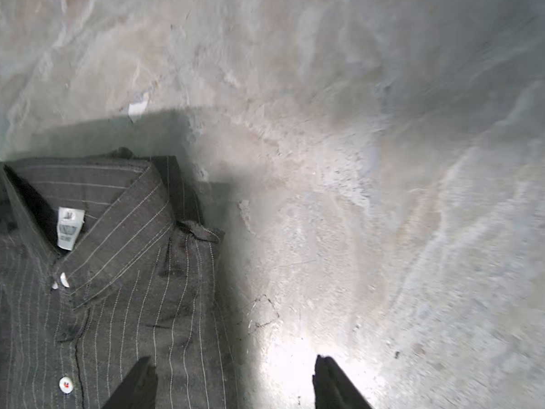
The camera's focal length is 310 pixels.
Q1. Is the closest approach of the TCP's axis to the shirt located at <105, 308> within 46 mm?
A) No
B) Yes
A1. A

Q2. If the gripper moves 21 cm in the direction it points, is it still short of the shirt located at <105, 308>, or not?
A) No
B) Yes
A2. A

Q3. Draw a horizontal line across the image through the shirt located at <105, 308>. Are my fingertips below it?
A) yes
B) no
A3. A

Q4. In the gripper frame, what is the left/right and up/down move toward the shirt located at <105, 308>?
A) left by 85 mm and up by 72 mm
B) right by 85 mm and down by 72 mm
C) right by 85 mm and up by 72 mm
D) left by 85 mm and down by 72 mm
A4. D

